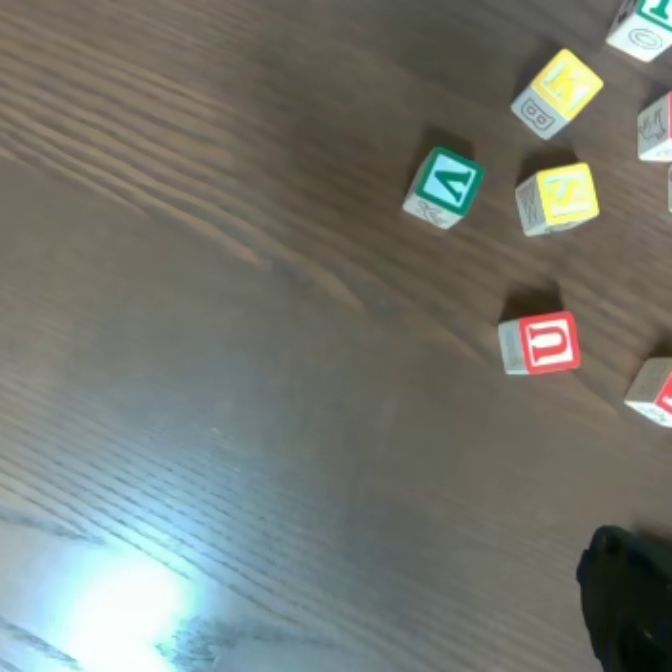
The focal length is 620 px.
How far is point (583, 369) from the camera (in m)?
0.360
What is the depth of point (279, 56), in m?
0.365
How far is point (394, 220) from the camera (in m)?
0.362
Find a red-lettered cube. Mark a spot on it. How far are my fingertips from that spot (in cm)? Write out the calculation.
Where the fingertips would meet: pixel (268, 563), depth ≈ 9.5 cm
Red-lettered cube: pixel (539, 340), depth ≈ 33.0 cm
Ahead = object depth - fingertip depth = 33.0 - 9.5 = 23.5 cm
Right of the fingertips ≈ 14.2 cm
Down from the fingertips ≈ -3.6 cm
Total distance = sqrt(ahead^2 + right^2 + down^2) = sqrt(23.5^2 + 14.2^2 + (-3.6)^2) = 27.7 cm
